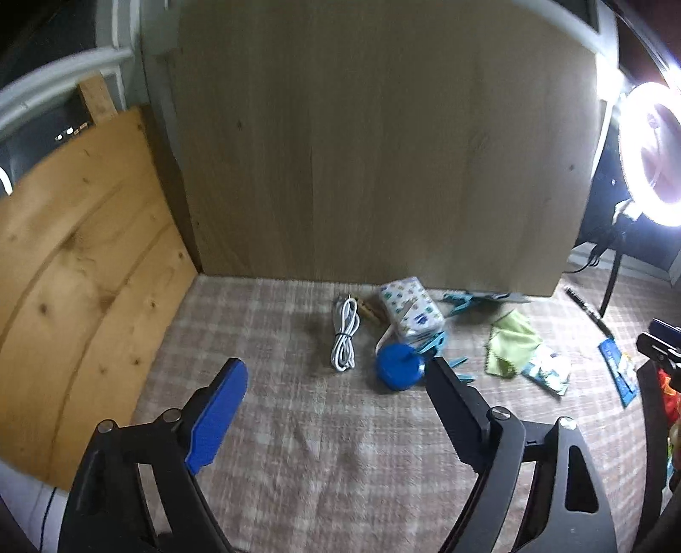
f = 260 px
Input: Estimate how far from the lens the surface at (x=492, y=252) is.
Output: Roughly 27.9 cm.
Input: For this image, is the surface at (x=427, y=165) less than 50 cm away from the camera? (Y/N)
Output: Y.
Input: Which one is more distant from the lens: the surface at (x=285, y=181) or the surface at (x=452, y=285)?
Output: The surface at (x=452, y=285).
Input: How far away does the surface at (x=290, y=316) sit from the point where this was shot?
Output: Roughly 30.2 cm.
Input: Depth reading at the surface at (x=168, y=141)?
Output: Roughly 22.8 cm.
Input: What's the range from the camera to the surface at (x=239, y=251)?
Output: Roughly 32.3 cm.
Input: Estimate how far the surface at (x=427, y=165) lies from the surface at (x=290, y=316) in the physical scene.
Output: Roughly 22.6 cm.
